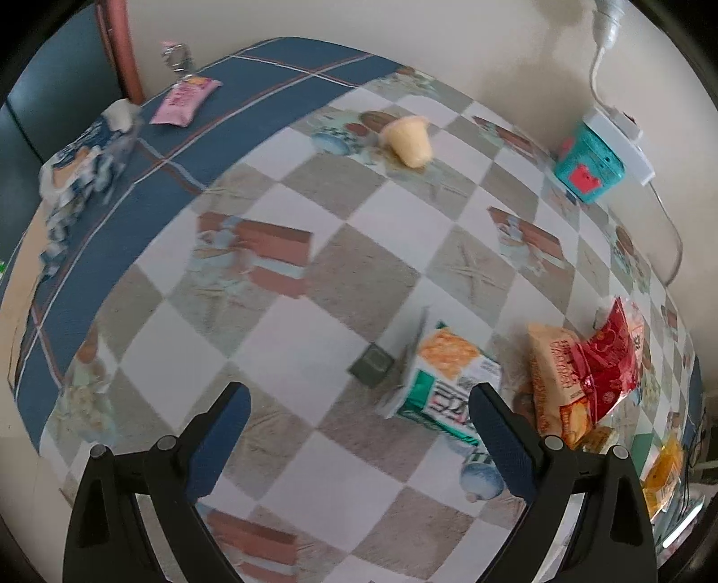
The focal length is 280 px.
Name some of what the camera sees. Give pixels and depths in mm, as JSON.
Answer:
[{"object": "green-and-orange packet", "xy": [442, 381], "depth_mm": 138}, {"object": "yellow jelly cup", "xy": [409, 140], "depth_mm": 196}, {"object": "small dark block", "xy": [374, 364], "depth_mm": 164}]

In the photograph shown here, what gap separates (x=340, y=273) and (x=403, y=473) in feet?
0.439

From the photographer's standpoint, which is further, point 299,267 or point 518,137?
point 518,137

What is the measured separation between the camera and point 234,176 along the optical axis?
0.637 ft

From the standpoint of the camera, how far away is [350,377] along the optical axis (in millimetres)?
160

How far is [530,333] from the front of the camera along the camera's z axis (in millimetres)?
159

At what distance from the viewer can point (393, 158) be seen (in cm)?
22.1

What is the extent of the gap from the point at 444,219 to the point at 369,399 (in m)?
0.148

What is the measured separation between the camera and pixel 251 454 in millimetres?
137

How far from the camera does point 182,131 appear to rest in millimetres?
208

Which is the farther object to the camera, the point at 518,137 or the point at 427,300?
the point at 518,137

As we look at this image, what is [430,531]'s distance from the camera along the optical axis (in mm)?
133

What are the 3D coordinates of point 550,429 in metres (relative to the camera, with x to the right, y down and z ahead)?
(0.135, 0.086, 0.145)

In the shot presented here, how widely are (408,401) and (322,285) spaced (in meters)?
0.089

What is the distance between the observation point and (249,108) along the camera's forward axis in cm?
22.7

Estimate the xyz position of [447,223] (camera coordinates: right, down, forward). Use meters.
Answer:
(0.071, -0.068, 0.205)

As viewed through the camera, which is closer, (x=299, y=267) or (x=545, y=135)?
(x=299, y=267)

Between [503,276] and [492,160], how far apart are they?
14.9 centimetres
